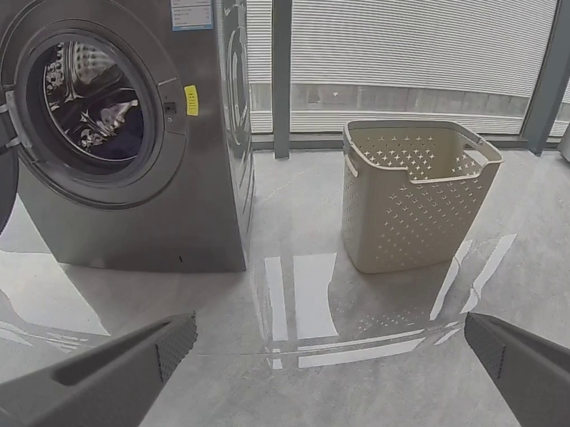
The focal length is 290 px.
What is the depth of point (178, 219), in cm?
61.4
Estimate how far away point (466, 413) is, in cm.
45.1
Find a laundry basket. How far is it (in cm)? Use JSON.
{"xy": [417, 190], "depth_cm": 61.7}
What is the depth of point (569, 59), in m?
1.205
